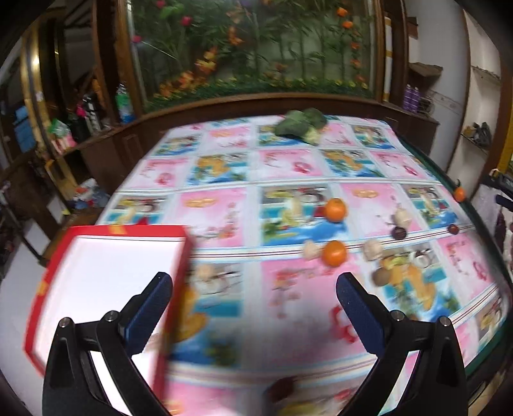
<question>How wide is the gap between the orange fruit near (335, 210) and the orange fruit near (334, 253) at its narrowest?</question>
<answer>0.05 m</answer>
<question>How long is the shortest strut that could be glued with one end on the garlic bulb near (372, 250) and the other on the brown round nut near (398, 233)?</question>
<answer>0.05 m</answer>
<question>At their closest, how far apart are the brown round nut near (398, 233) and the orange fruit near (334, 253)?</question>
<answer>0.10 m</answer>
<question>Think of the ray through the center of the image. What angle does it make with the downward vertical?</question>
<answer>48°</answer>
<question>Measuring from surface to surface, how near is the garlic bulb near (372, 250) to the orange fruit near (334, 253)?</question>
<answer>0.03 m</answer>
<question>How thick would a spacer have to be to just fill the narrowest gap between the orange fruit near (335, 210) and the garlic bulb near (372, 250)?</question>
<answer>0.05 m</answer>
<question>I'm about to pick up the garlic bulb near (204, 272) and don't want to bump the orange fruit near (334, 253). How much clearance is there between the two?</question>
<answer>0.13 m</answer>
